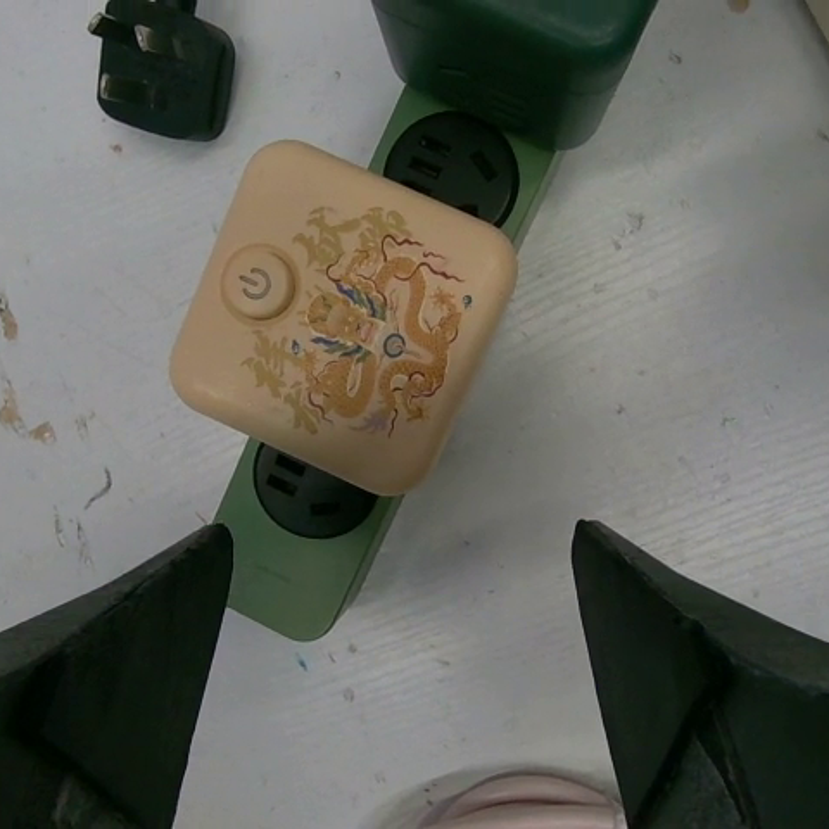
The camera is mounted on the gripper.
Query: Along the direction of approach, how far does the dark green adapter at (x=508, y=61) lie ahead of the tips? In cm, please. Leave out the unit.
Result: 6.3
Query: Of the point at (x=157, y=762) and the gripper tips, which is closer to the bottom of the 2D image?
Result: the point at (x=157, y=762)
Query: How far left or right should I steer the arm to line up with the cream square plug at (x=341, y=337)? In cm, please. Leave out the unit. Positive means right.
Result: -1.0
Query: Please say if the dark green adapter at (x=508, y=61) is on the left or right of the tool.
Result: right
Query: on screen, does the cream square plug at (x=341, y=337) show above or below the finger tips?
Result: above
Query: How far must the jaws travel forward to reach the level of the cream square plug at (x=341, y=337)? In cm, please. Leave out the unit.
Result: 1.5
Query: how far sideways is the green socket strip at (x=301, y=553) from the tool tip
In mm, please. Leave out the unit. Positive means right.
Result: -32
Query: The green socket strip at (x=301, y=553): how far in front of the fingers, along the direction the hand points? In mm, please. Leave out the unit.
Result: 20
